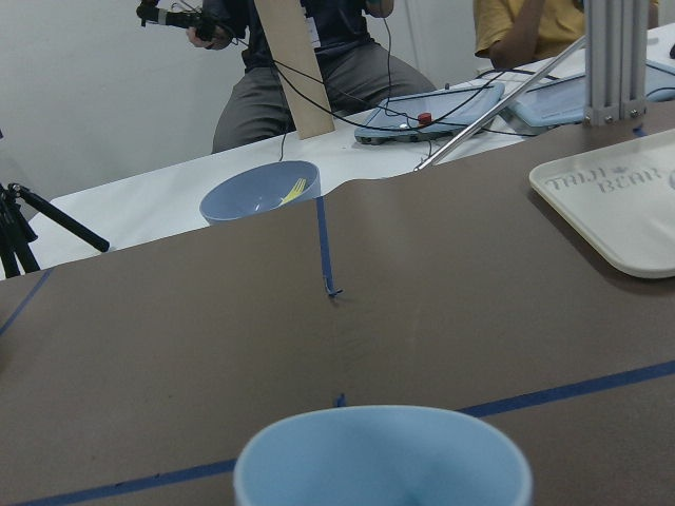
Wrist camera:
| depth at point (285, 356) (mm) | 418 |
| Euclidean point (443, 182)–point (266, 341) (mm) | 309 |
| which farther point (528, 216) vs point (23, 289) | point (23, 289) |
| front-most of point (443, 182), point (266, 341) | point (266, 341) |
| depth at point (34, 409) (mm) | 445 |
